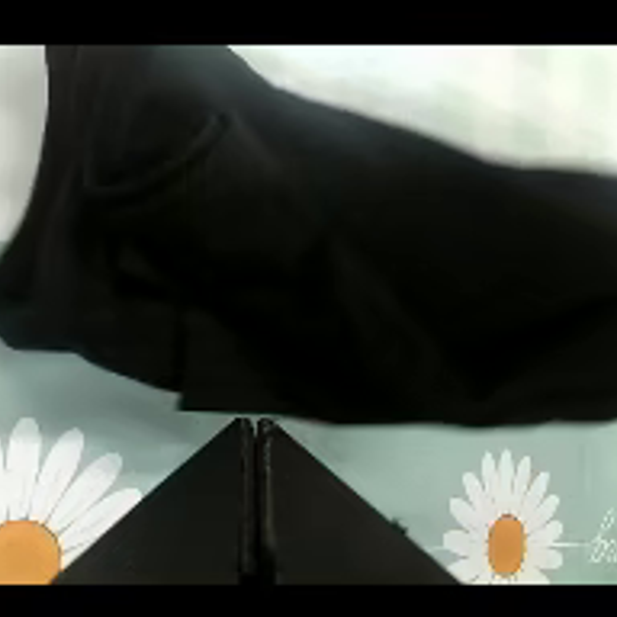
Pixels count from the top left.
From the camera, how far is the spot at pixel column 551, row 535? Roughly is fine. Approximately 52 centimeters.
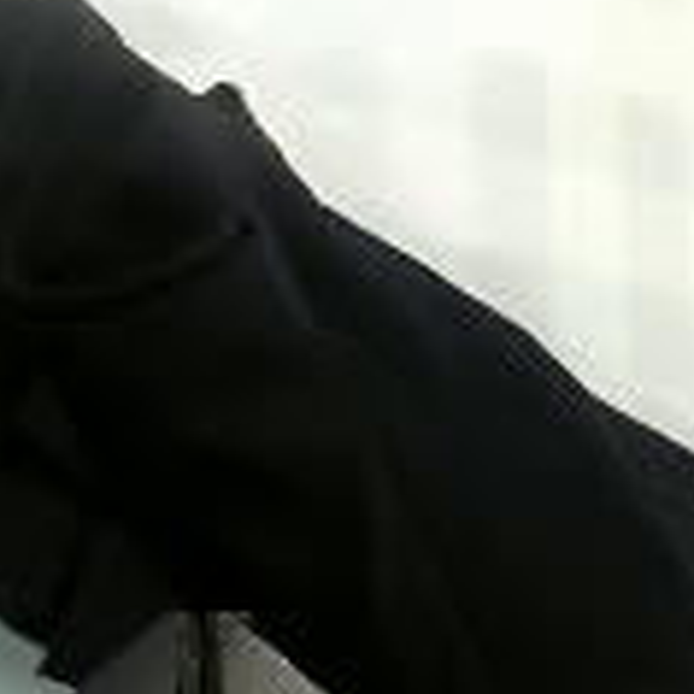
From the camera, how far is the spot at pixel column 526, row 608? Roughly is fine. Approximately 43 centimeters.
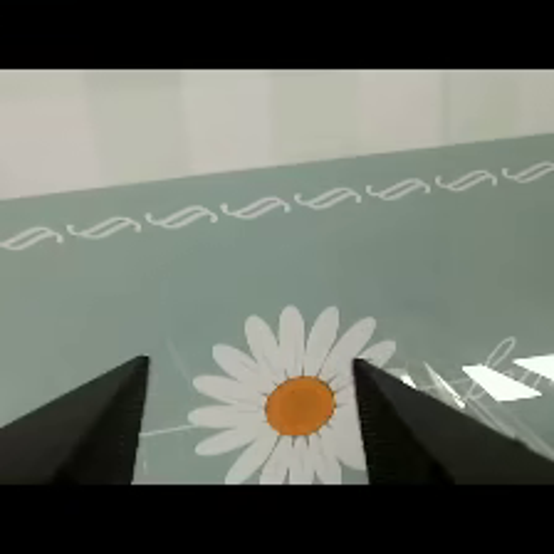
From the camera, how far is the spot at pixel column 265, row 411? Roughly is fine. Approximately 32 centimeters.
